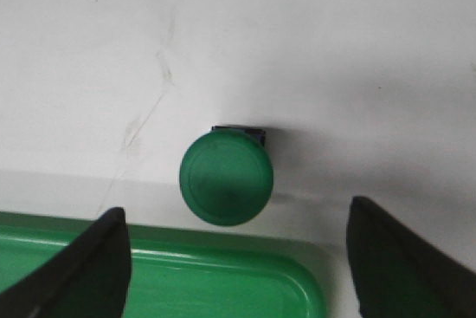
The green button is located 0.06 m from the end effector's fingertips.
